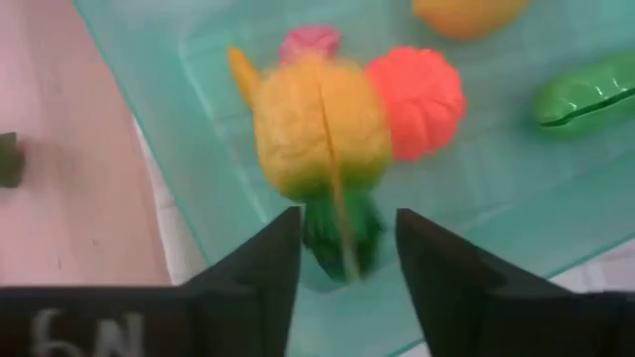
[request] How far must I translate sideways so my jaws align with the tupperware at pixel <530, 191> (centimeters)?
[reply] Approximately 10.1 centimeters to the right.
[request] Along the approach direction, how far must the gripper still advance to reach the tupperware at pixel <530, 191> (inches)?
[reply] About 2.2 inches along the axis.
